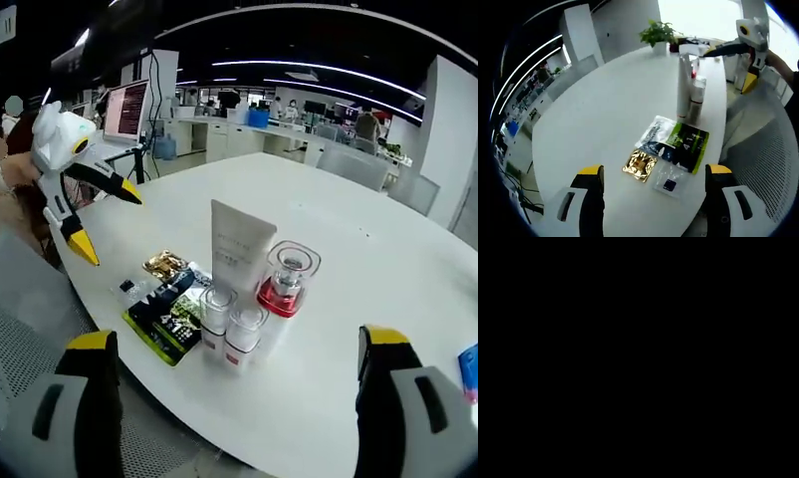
> what is distance of pixel (605, 111) to the camera
Use a full sentence.
The image puts pixel (605, 111) at a depth of 376 mm.
> What's the depth to the tube seen at (684, 86)? Use a full sentence.
Judging by eye, the tube seen at (684, 86) is 190 mm from the camera.
> farther from camera: pixel (592, 54) than the green sachet seen at (676, 143)?
Yes
